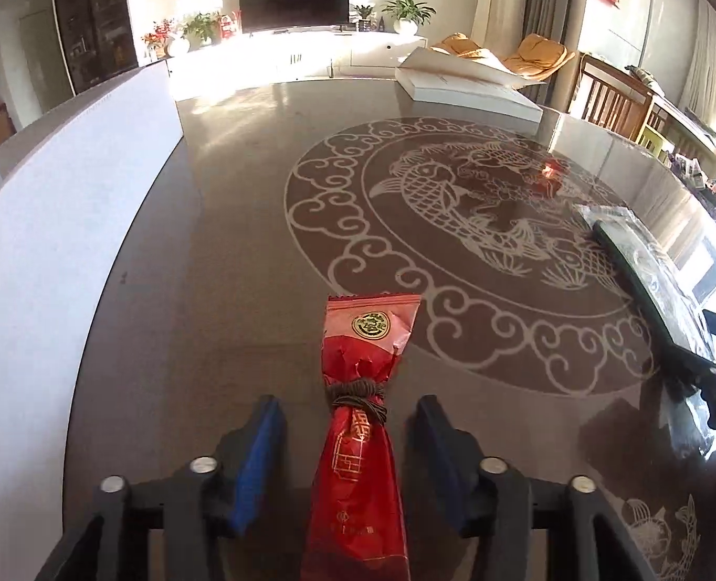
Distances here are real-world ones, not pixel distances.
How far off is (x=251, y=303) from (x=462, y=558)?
15.5 centimetres

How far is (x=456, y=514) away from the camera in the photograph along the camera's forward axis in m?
0.064

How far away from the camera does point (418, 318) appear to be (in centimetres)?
15.8

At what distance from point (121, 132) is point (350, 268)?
0.206m

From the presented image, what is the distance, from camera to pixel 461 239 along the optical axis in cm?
19.8

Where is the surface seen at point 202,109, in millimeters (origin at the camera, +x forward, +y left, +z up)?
(375, 219, 269)

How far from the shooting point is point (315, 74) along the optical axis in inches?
86.55

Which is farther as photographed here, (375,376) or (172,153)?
(172,153)

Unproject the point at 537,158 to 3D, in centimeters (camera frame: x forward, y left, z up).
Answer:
(30.3, -20.3, 15.4)

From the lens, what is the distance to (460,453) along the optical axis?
8.0 centimetres

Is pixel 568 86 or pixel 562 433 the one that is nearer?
pixel 562 433

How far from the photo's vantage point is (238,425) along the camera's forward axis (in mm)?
121

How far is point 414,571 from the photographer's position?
0.281 feet

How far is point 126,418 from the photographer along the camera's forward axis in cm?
11.6

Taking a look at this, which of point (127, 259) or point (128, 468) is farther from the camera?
point (127, 259)

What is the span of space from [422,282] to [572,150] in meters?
0.375

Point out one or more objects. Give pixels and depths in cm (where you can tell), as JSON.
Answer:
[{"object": "dark cord", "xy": [357, 400]}, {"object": "red foil snack packet", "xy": [361, 461], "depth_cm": 8.0}]

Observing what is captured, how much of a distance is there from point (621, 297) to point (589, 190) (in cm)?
16.2
